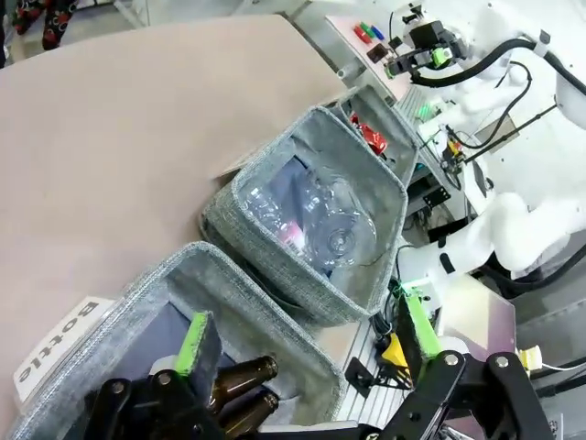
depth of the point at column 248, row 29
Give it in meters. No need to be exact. 0.67
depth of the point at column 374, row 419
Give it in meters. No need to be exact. 0.61
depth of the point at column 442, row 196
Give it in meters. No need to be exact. 1.85
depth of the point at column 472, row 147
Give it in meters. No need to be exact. 1.91
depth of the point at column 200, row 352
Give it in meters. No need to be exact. 0.11
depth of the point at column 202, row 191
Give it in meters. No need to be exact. 0.41
